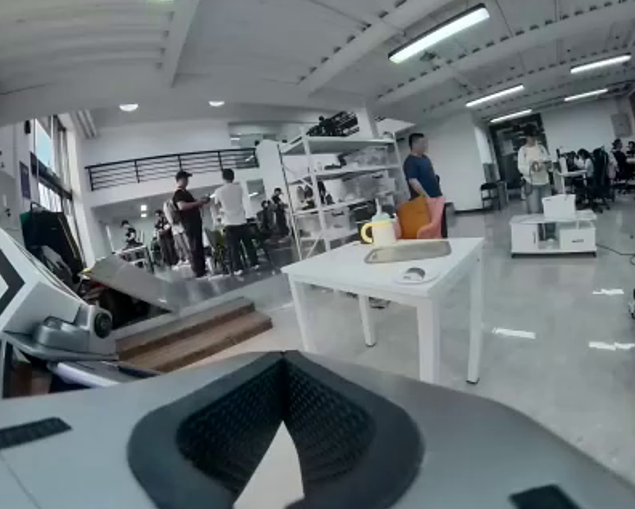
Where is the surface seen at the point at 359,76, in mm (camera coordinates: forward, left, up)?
(3324, -754, 2834)

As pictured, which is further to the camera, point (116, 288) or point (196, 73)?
point (196, 73)

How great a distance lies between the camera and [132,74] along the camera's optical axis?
1.729m

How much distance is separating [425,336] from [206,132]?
698.1 cm

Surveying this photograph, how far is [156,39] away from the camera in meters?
1.438

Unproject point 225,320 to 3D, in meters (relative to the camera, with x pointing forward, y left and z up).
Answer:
(2.263, 0.896, -0.664)

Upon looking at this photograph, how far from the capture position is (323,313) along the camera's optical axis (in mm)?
2430

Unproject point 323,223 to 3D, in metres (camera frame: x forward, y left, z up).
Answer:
(2.858, -0.069, 0.359)

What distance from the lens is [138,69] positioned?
1751mm

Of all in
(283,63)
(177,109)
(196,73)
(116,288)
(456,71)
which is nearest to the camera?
(116,288)

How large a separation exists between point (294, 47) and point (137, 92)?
1.884 m

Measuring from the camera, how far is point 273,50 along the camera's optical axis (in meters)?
2.241

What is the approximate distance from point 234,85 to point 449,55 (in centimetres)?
334.1

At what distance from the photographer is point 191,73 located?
85.08 inches

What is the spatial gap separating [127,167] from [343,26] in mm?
5887

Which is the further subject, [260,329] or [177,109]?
[177,109]

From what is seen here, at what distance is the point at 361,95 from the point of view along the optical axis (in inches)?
160.21

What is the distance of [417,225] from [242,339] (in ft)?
7.495

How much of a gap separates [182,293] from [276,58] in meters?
3.404

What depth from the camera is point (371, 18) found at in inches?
75.12

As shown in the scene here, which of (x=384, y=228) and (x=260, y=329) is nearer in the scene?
(x=384, y=228)

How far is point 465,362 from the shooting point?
133.0 centimetres

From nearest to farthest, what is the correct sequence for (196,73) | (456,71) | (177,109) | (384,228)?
(384,228)
(196,73)
(456,71)
(177,109)
